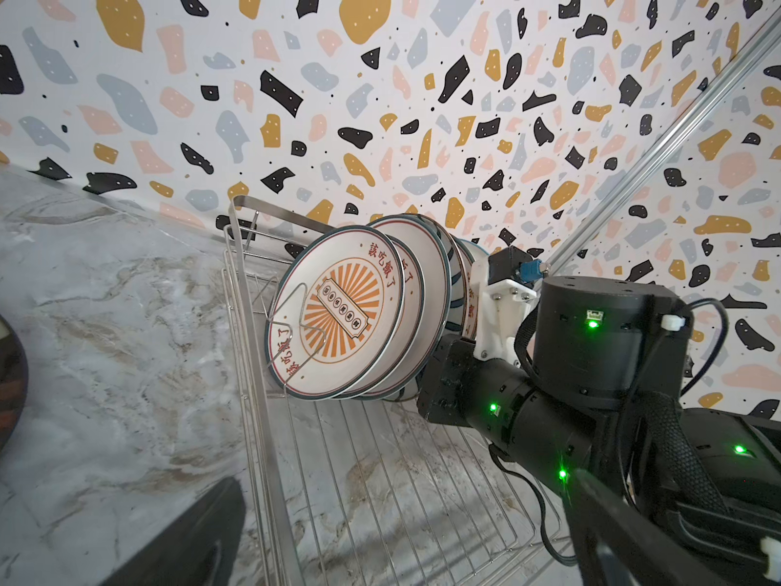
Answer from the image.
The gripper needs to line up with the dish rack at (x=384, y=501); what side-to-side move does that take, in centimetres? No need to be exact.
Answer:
2 centimetres left
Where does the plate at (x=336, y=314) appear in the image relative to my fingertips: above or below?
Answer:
above
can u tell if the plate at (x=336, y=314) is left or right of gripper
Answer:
left
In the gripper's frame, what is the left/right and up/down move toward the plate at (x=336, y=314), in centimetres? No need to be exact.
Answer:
7 centimetres left and 8 centimetres down
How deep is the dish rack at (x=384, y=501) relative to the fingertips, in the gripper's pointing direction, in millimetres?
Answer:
roughly 154 millimetres
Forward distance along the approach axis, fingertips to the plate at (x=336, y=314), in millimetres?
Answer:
roughly 244 millimetres
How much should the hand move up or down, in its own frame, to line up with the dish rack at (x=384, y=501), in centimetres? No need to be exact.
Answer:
23 centimetres down
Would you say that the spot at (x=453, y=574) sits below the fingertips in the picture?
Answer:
yes
